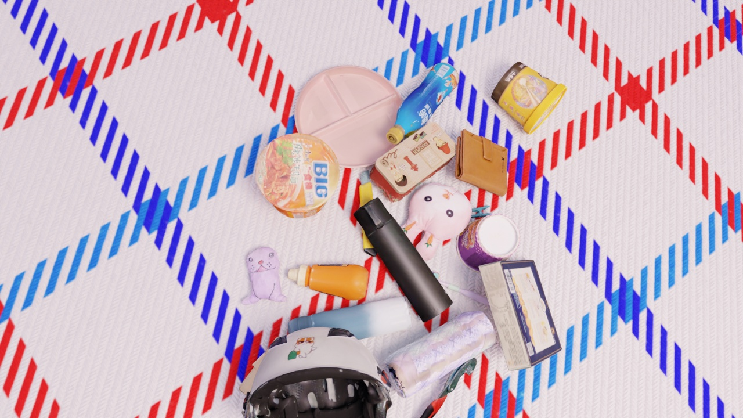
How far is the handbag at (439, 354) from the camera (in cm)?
93.7
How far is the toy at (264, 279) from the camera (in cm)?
98.9
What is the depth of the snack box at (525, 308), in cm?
96.0
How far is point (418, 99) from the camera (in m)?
1.048
